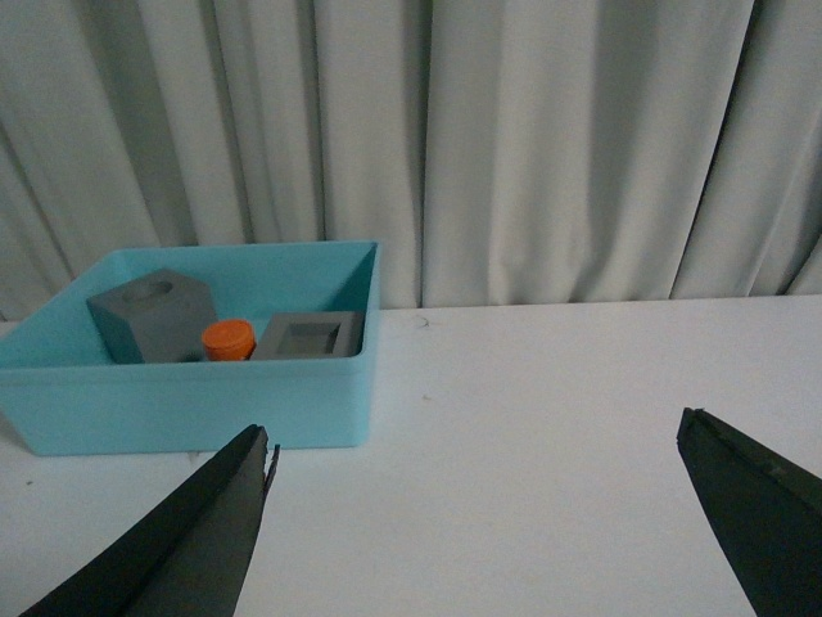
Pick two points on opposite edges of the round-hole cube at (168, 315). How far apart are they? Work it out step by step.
Actual size ≈ 12.4 cm
Opposite edges: (92, 319), (215, 313)
Apparent size = sqrt((215 - 92)^2 + (319 - 313)^2) = 123 px
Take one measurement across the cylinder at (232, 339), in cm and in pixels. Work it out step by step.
Actual size ≈ 4.6 cm
Opposite edges: (202, 339), (254, 339)
Apparent size = 254 - 202 = 52 px
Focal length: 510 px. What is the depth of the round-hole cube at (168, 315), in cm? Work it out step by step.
Depth = focal length * actual size / apparent size = 510 * 12.4 / 123 = 51.4 cm
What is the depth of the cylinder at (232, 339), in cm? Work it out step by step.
Depth = focal length * actual size / apparent size = 510 * 4.6 / 52 = 45.1 cm
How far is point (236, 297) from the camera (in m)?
0.618
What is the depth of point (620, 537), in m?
0.368
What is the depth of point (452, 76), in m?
0.488
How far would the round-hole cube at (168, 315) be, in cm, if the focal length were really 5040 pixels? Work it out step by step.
Depth = focal length * actual size / apparent size = 5040 * 12.4 / 123 = 508.1 cm
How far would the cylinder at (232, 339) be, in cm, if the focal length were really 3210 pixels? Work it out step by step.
Depth = focal length * actual size / apparent size = 3210 * 4.6 / 52 = 284.0 cm
